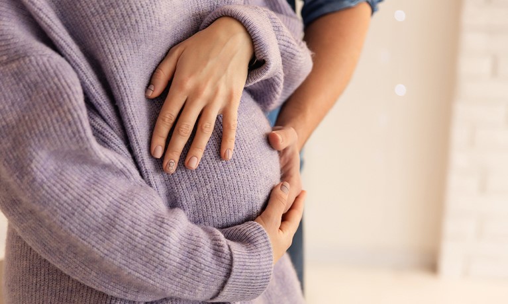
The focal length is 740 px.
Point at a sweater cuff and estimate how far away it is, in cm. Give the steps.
Position in the image: (257, 36)
Edges: (232, 5), (276, 70)
Apparent size = sqrt((276 - 232)^2 + (70 - 5)^2) = 78 px
Real size: about 8.3 cm
Distance from the camera = focal length * real size / apparent size = 740 * 8.3 / 78 = 78.7 cm
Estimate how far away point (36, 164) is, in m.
0.656
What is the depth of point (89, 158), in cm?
67.7
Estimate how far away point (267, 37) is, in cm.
78.3
